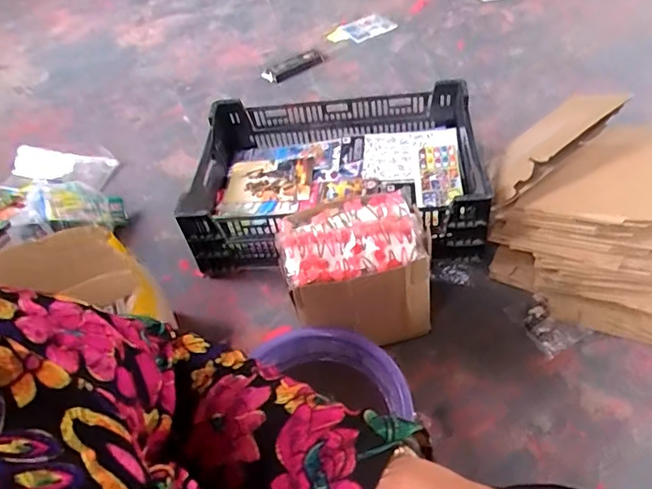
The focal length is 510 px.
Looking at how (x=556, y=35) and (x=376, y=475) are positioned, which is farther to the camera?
(x=556, y=35)

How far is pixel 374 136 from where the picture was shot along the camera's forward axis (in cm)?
125.4

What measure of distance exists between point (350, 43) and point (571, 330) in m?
1.174

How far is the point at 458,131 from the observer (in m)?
1.200

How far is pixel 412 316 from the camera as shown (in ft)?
2.955

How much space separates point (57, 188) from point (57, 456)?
4.074ft

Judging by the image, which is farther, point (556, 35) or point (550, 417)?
point (556, 35)

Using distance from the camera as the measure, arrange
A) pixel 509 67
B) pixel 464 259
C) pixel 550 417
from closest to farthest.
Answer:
pixel 550 417 → pixel 464 259 → pixel 509 67

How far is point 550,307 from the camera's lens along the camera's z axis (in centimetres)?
94.6

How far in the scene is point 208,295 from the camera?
1.166m

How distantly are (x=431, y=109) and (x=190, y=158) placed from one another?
78.9 centimetres

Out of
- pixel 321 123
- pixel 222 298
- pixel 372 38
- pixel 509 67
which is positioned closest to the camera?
pixel 222 298

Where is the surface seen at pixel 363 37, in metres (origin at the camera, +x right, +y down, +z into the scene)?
(0.126, -0.694, 1.721)

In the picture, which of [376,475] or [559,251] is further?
[559,251]

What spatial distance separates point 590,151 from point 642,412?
44.4 centimetres

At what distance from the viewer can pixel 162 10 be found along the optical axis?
2329 mm

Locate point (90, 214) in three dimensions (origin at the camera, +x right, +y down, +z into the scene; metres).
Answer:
(-0.584, -0.075, 1.274)

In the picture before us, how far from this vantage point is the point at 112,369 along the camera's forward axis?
0.792 ft

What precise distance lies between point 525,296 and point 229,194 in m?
0.693

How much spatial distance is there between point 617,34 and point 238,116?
1.120m

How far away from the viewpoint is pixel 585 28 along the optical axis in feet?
4.854

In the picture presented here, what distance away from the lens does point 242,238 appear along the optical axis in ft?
3.413

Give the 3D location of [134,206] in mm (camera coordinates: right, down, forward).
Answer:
(-549, -109, 1475)
